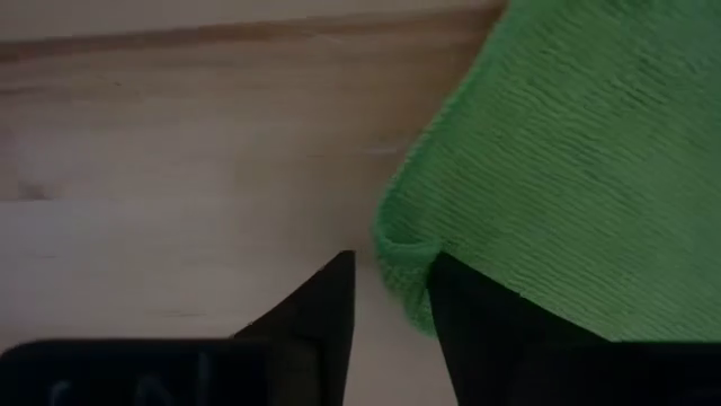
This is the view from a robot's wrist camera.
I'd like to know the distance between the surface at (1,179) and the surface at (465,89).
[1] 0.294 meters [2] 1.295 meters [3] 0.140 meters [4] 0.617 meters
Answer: [3]
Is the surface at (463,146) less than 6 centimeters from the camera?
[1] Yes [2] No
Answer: [2]
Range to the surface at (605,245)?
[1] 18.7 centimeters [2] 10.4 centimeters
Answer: [2]
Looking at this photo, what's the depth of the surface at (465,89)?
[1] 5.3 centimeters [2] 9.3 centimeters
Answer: [2]
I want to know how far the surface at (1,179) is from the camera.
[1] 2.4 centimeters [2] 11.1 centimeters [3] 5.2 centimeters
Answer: [2]
